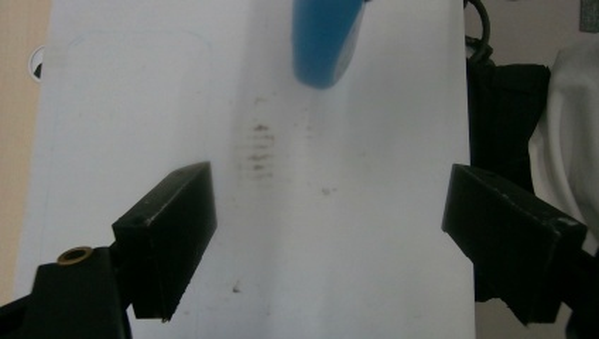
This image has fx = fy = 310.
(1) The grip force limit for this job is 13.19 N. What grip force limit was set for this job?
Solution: 13.19 N
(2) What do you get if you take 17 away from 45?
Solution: Taking 17 away from 45 leaves 28.
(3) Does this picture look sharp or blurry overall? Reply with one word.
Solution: Blurry
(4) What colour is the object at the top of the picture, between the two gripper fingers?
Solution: It is blue.
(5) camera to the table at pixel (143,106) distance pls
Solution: about 357 millimeters
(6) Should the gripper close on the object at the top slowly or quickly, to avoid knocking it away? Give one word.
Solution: Slowly
